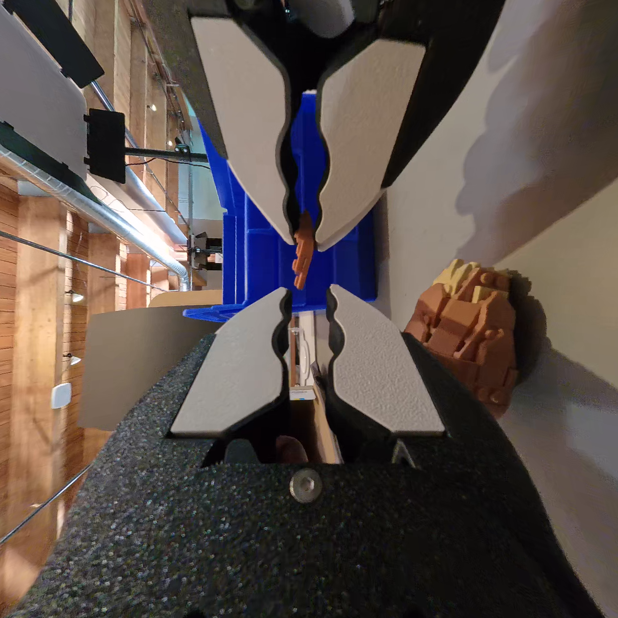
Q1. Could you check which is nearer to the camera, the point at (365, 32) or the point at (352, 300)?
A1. The point at (365, 32).

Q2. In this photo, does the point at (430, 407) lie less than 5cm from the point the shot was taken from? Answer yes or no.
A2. No.

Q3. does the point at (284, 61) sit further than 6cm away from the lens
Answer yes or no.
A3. Yes.

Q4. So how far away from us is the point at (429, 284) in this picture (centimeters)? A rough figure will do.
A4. ~18cm.

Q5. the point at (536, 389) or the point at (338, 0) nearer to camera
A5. The point at (338, 0).

